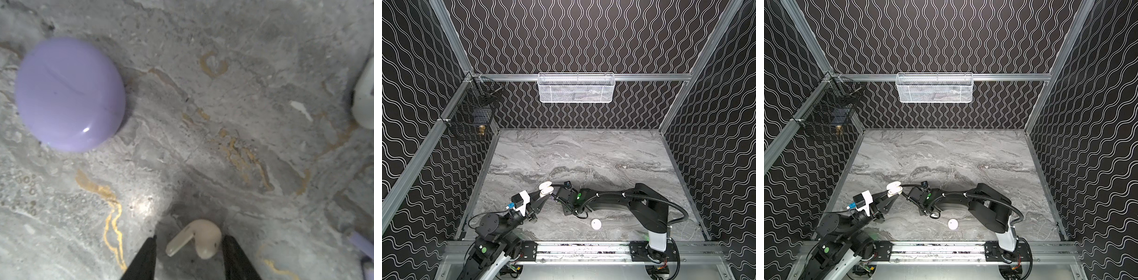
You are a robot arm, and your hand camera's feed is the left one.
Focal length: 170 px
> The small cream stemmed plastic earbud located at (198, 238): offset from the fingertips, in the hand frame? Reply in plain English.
Estimate: 0.6 centimetres right, 0.7 centimetres up and 0.0 centimetres forward.
